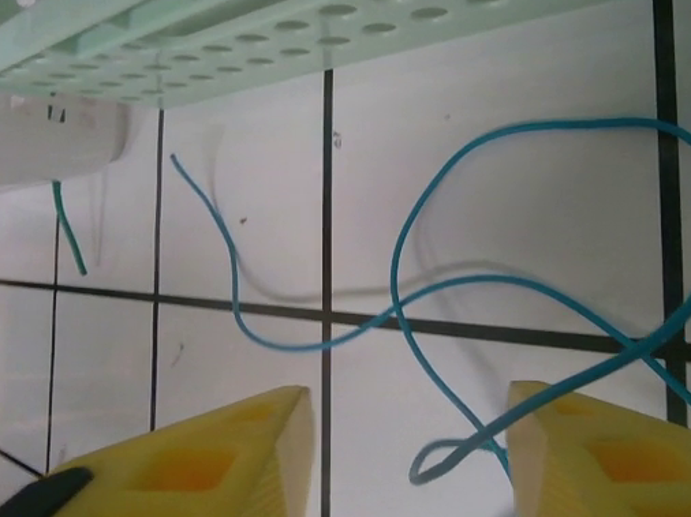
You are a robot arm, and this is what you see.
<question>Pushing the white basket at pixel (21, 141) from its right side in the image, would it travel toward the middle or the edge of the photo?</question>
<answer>The edge</answer>
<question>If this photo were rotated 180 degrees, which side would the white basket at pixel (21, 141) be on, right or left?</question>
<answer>Right</answer>
